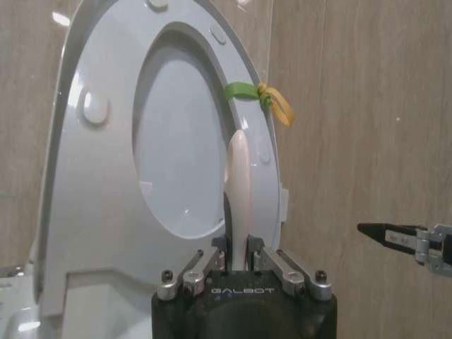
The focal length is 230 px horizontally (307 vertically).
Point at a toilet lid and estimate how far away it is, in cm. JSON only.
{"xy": [145, 120], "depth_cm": 41.0}
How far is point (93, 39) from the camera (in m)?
0.333
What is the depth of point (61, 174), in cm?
27.6
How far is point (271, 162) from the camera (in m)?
0.471
